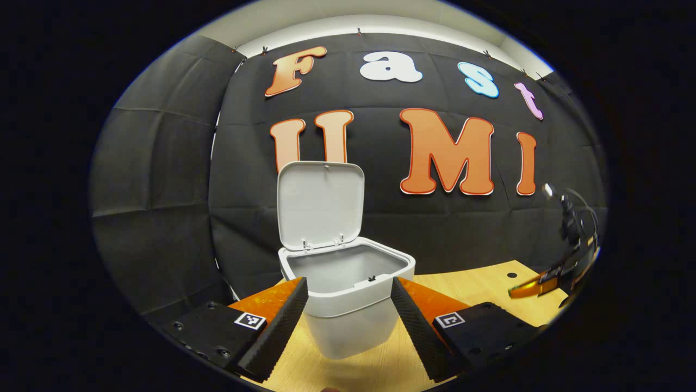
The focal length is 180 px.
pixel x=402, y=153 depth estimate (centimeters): 51.7
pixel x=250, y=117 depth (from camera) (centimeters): 61.8
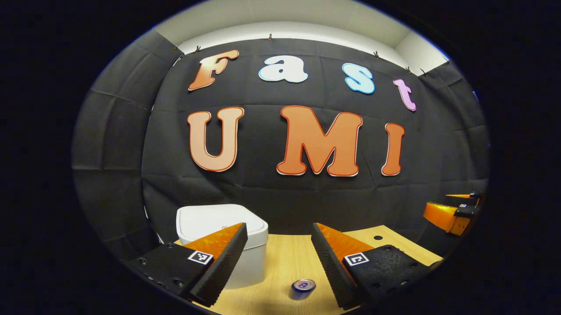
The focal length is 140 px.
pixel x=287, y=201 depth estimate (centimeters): 60.4
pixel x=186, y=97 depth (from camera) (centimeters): 59.5
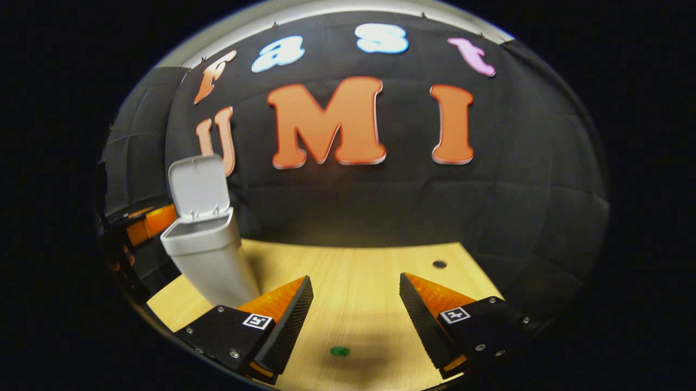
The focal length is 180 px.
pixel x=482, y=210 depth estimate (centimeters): 57.3
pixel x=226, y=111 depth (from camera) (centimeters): 46.9
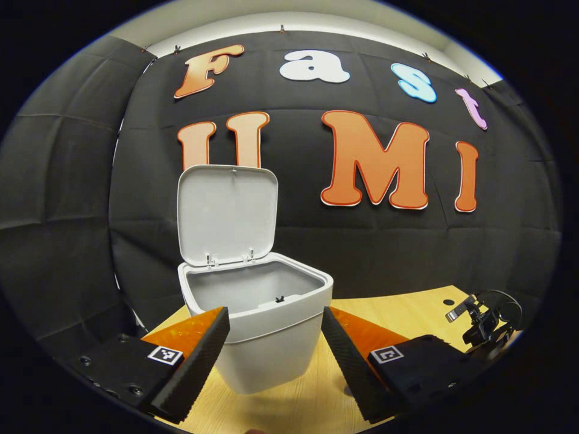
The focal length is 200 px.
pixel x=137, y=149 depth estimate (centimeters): 53.2
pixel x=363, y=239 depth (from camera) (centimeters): 57.3
